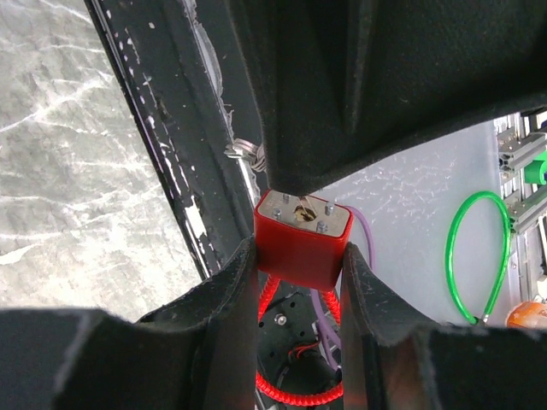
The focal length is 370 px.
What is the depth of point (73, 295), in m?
0.289
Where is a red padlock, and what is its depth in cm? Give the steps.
Pixel: (303, 225)
Endpoints: (255, 227), (344, 251)
Size in the image = sqrt((344 - 255)^2 + (251 - 227)^2) = 92 px
Physical size: about 3.2 cm
Depth = focal length * physical size / size in the image = 370 * 3.2 / 92 = 12.9 cm
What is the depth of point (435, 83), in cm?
7.5
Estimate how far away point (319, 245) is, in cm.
12.4
